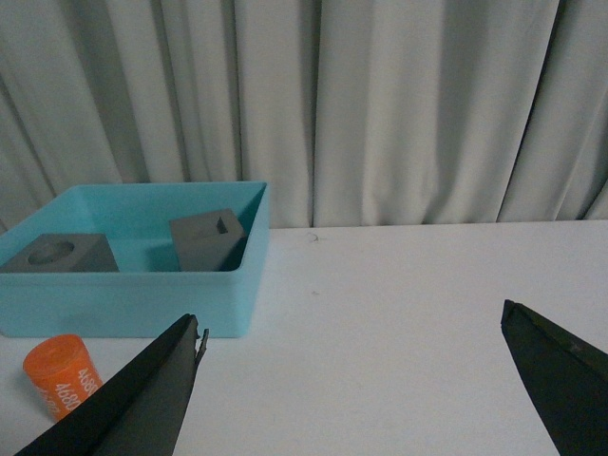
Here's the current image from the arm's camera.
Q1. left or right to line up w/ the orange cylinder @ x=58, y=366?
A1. left

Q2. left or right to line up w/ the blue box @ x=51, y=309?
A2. left

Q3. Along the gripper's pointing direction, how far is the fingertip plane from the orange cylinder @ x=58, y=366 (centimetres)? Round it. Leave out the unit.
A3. 14

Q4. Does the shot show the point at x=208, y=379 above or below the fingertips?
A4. below

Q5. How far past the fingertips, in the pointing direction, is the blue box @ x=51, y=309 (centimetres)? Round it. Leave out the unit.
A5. 25

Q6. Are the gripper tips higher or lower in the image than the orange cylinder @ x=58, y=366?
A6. higher

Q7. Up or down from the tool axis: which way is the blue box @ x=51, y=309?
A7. down

